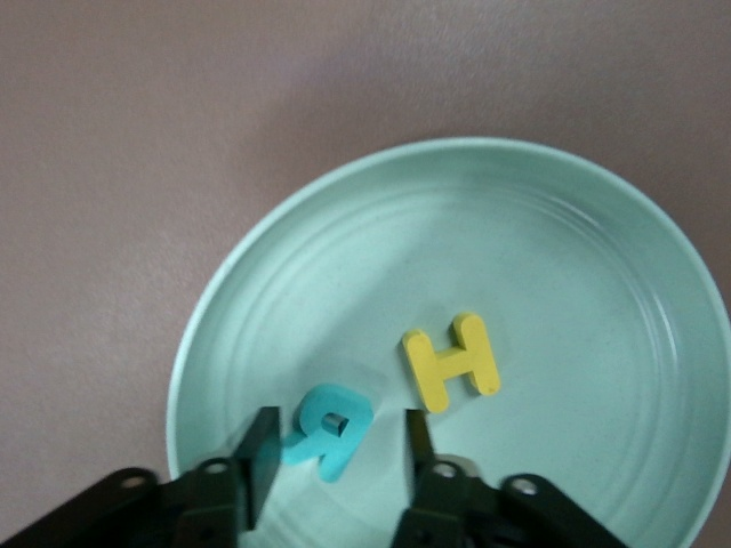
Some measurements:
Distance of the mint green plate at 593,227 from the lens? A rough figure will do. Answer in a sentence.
The mint green plate at 593,227 is at a depth of 16 cm.
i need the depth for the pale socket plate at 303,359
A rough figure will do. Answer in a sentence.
I can't answer that: there isn't a pale socket plate in the photo.
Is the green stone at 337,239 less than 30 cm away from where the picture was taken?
This photo doesn't show any green stone.
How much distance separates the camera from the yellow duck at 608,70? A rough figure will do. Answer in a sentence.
No yellow duck in view, so I can't say.
